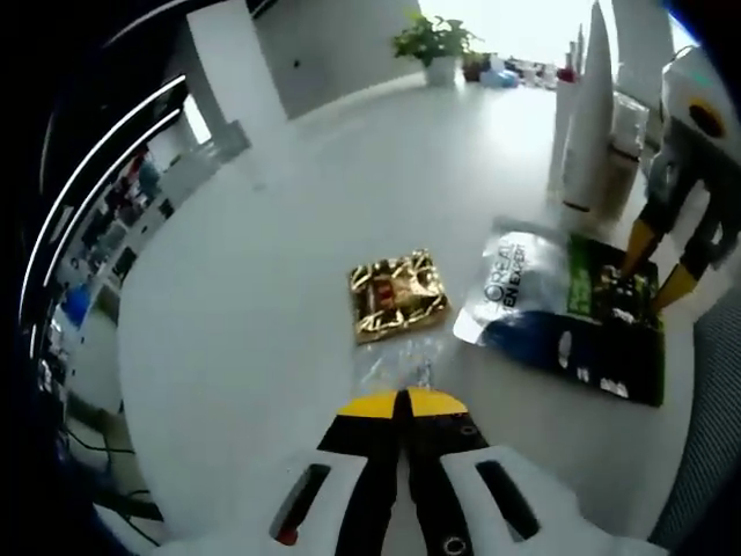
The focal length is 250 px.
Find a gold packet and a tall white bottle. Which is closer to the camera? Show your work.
Gold packet: pixel (397, 294), depth ≈ 16.4 cm
Tall white bottle: pixel (580, 162), depth ≈ 10.9 cm
Compare the depths: 10.9 < 16.4
Answer: tall white bottle
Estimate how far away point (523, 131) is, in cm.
29.9
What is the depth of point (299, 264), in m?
0.21
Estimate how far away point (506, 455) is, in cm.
5.2
